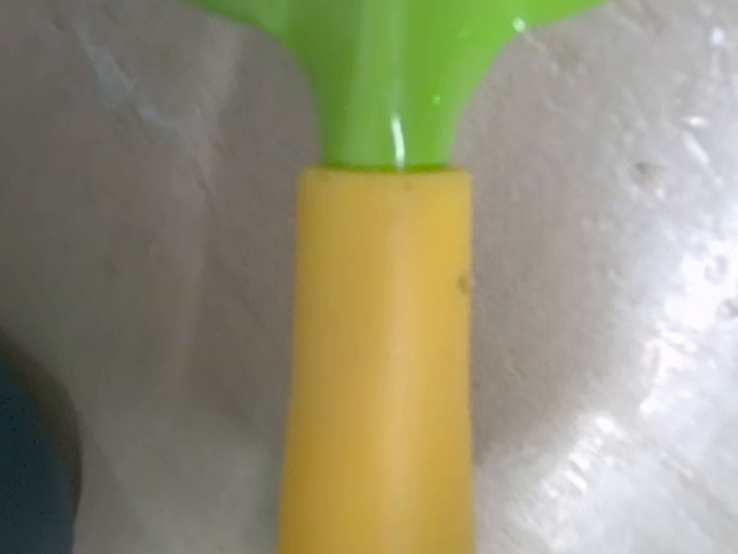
From this vantage point, how far off is point (539, 289)?
1: 0.03 m
2: 0.06 m
3: 0.18 m
4: 0.10 m
Answer: 4: 0.10 m
What distance separates point (576, 293) from the camera?
1: 0.10 m
2: 0.18 m
3: 0.34 m
4: 0.05 m
Answer: 1: 0.10 m
What distance is point (32, 35) from the camera at?
1: 0.17 m
2: 0.10 m
3: 0.06 m
4: 0.03 m
Answer: 2: 0.10 m
Find the distance between point (109, 214) and the camera.
1: 0.11 m
2: 0.50 m
3: 0.23 m
4: 1.09 m
Answer: 1: 0.11 m
Along the viewing direction, how far away is point (6, 345)?
1: 0.24 m
2: 0.12 m
3: 0.17 m
Answer: 2: 0.12 m
Depth to point (651, 223), please.
1: 0.05 m
2: 0.10 m
Answer: 2: 0.10 m
What depth would a depth sensor at the camera report for point (629, 275)?
1: 0.15 m
2: 0.10 m
3: 0.22 m
Answer: 2: 0.10 m
Find the distance between point (629, 275) and point (6, 345).
1: 0.06 m
2: 0.10 m
Answer: 2: 0.10 m
